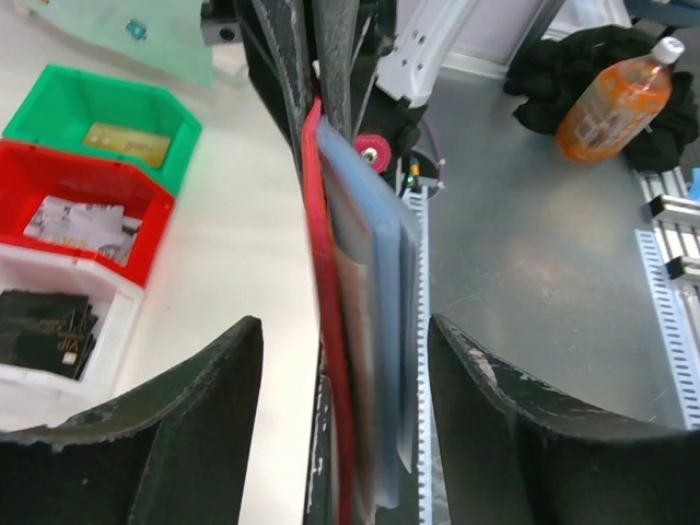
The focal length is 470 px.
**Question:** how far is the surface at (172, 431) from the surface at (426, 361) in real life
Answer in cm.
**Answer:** 50.4 centimeters

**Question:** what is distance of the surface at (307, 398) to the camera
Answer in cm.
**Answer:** 51.1 centimeters

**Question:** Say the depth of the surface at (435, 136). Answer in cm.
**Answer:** 73.7 centimeters

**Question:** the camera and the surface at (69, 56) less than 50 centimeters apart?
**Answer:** No

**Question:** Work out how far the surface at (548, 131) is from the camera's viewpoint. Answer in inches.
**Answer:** 30.9 inches

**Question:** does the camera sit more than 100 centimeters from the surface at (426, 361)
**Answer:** No

